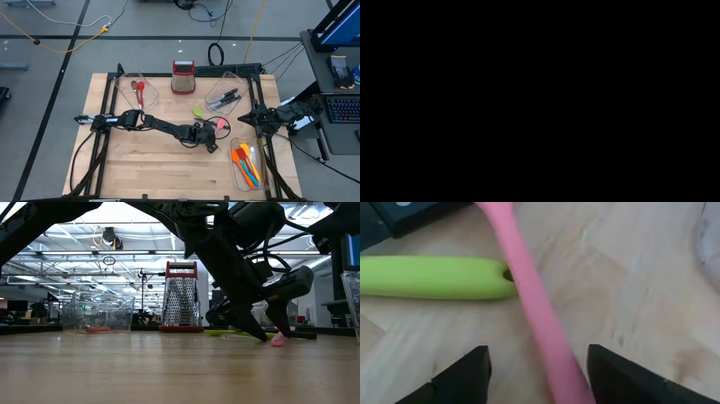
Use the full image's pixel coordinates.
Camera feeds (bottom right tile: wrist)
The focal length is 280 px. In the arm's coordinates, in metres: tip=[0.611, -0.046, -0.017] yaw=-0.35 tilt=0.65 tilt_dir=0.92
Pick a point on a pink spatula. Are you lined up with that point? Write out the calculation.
Pink spatula: at (523, 278)
Spot straight below the gripper: (534, 354)
Error right in the picture: about -0.012 m
Error up in the picture: about 0.020 m
Picture right, in the arm's axes = (cos(yaw), sin(yaw)) = (cos(-0.35), sin(-0.35)) = (0.939, -0.343)
Picture up, in the arm's axes = (-sin(yaw), cos(yaw)) = (0.343, 0.939)
Move = error right * picture right + error up * picture up = -0.012 * (0.939, -0.343) + 0.020 * (0.343, 0.939) = (-0.004, 0.023) m
Target = tip + move = (0.611, -0.046) + (-0.004, 0.023) = (0.607, -0.023) m
Length of the move = sqrt((-0.004)^2 + 0.023^2) = 0.023 m
Lined up (within 0.02 m)? 0.023 >= 0.02, so no
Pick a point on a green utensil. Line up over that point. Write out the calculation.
Green utensil: at (404, 278)
Spot straight below the gripper: (534, 354)
Error right in the picture: about -0.047 m
Error up in the picture: about 0.017 m
Picture right, in the arm's axes = (cos(yaw), sin(yaw)) = (cos(-0.35), sin(-0.35)) = (0.939, -0.343)
Picture up, in the arm's axes = (-sin(yaw), cos(yaw)) = (0.343, 0.939)
Move = error right * picture right + error up * picture up = -0.047 * (0.939, -0.343) + 0.017 * (0.343, 0.939) = (-0.038, 0.032) m
Target = tip + move = (0.611, -0.046) + (-0.038, 0.032) = (0.573, -0.014) m
Length of the move = sqrt((-0.038)^2 + 0.032^2) = 0.050 m
Lined up to begin with (within 0.02 m)? 0.050 >= 0.02, so no
